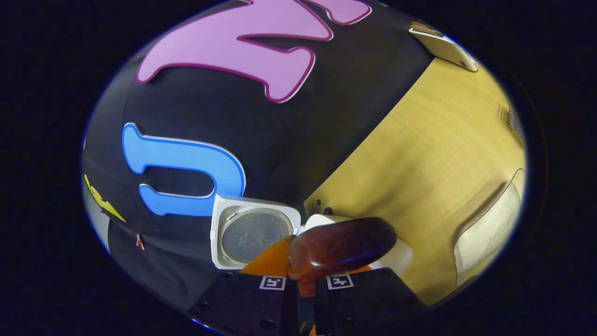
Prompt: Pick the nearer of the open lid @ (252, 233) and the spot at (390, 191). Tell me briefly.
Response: The open lid @ (252, 233) is in front.

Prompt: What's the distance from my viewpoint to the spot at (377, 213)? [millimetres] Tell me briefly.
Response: That's 394 millimetres.

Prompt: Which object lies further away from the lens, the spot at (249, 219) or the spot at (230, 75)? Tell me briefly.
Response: The spot at (249, 219) is farther.

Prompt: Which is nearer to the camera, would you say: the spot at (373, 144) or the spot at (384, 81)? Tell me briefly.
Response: The spot at (384, 81), it seems.

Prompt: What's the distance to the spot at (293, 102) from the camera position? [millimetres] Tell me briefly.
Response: It's 236 millimetres away.

